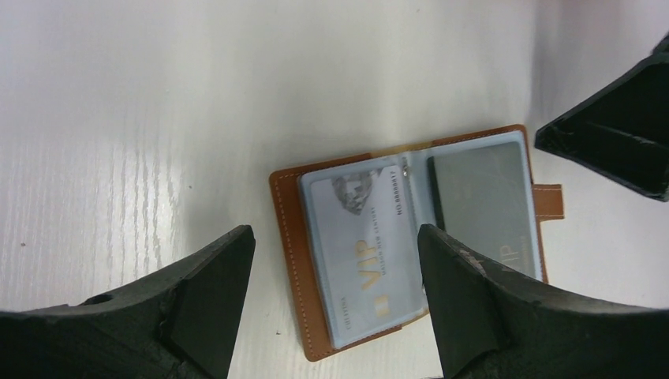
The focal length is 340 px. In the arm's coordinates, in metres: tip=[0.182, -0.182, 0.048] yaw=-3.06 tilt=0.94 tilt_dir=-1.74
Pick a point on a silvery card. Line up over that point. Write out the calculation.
Silvery card: pixel (363, 236)
Spot straight below the gripper: (317, 227)
Gap right in the image ≈ 0.026 m
Gap up in the image ≈ -0.006 m
Image right, in the arm's axes = (cos(yaw), sin(yaw)) = (cos(-3.06), sin(-3.06)) = (-0.997, -0.082)
Image up, in the arm's axes = (-sin(yaw), cos(yaw)) = (0.082, -0.997)
Move = gap right × image right + gap up × image up = 0.026 × (-0.997, -0.082) + (-0.006) × (0.082, -0.997) = (-0.026, 0.004) m
New position = tip + move = (0.182, -0.182) + (-0.026, 0.004) = (0.156, -0.178) m
Length of the move = √((-0.026)² + 0.004²) = 0.026 m
Already lined up (within 0.02 m)? 0.026 ≥ 0.02, so no
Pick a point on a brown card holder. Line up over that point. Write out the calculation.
Brown card holder: pixel (321, 350)
Spot straight below the gripper: (317, 227)
Gap right in the image ≈ 0.003 m
Gap up in the image ≈ -0.069 m
Image right, in the arm's axes = (cos(yaw), sin(yaw)) = (cos(-3.06), sin(-3.06)) = (-0.997, -0.082)
Image up, in the arm's axes = (-sin(yaw), cos(yaw)) = (0.082, -0.997)
Move = gap right × image right + gap up × image up = 0.003 × (-0.997, -0.082) + (-0.069) × (0.082, -0.997) = (-0.009, 0.069) m
New position = tip + move = (0.182, -0.182) + (-0.009, 0.069) = (0.173, -0.113) m
Length of the move = √((-0.009)² + 0.069²) = 0.070 m
Already lined up (within 0.02 m)? 0.070 ≥ 0.02, so no
